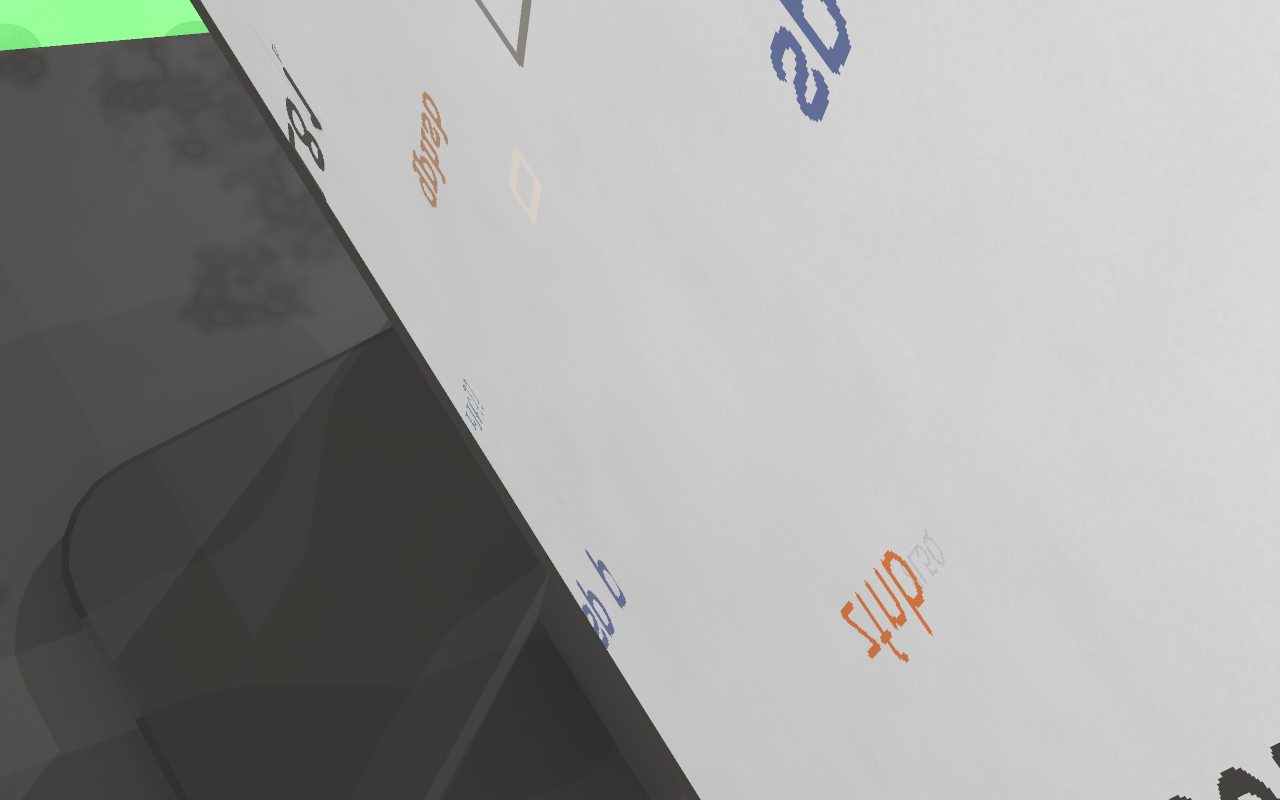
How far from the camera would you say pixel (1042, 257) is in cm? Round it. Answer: That's 16cm.
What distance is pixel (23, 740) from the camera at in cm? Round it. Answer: Somewhere near 44cm.
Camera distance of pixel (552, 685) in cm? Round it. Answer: Around 45cm.
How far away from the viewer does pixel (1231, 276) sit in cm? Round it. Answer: Maybe 14cm.
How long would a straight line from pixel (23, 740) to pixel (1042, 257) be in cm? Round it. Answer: roughly 34cm
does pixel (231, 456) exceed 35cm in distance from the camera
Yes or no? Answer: yes
